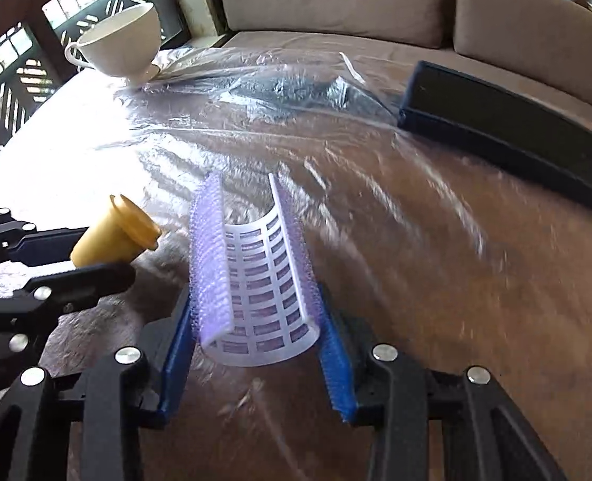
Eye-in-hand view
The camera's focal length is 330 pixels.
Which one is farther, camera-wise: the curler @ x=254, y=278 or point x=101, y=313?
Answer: Point x=101, y=313 is further.
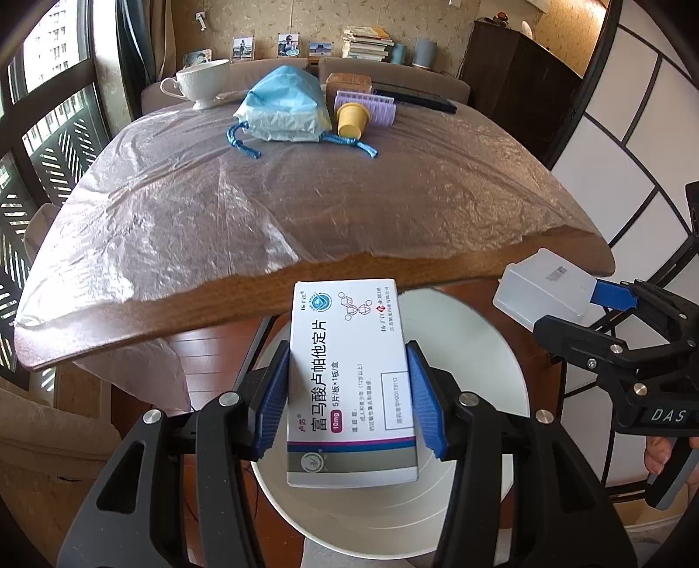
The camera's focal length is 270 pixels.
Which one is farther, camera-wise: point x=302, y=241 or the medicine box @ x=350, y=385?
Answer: Point x=302, y=241 is further.
